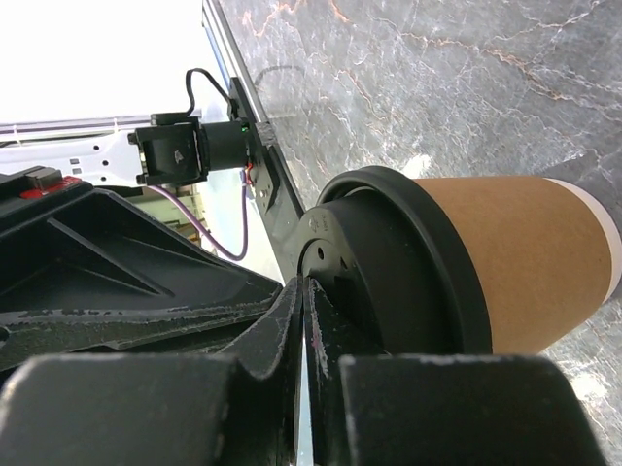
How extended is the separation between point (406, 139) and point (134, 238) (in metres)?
0.167

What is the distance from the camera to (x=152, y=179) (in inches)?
17.54

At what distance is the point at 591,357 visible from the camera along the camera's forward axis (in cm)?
15.5

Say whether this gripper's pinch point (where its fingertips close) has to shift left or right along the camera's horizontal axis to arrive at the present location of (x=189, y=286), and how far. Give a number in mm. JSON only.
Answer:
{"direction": "left", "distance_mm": 37}

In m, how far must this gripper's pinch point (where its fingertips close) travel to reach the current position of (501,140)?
0.114

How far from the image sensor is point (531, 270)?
10.4cm

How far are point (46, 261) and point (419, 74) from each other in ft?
0.655

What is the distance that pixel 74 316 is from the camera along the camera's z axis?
101 millimetres

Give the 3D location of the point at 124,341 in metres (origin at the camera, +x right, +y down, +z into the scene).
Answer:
(-0.053, 0.031, 0.109)

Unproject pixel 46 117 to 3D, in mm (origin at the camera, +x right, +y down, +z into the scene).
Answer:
(-508, -224, 726)

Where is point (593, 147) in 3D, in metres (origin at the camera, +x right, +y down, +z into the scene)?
(0.105, -0.032, 0.139)

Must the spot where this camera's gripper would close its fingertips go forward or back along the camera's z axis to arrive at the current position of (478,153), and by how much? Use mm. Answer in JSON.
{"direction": "forward", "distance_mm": 38}

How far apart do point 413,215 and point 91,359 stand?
79mm

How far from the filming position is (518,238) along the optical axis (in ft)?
0.348

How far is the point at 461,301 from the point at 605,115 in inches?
3.99

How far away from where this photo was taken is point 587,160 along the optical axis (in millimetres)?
142

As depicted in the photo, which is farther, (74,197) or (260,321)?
(74,197)

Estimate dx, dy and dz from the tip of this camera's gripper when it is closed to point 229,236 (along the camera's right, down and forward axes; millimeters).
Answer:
(-161, -16, 632)

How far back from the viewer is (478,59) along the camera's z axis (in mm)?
176

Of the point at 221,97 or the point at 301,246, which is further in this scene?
the point at 221,97

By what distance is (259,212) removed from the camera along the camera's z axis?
53.9cm

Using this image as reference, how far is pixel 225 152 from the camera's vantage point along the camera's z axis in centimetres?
48.9

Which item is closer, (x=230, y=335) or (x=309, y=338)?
(x=309, y=338)

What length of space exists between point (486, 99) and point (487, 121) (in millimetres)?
10

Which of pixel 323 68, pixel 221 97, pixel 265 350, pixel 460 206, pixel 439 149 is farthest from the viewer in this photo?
pixel 221 97

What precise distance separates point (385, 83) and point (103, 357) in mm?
244

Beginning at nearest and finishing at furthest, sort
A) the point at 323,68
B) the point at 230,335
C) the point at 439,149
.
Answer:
the point at 230,335 < the point at 439,149 < the point at 323,68
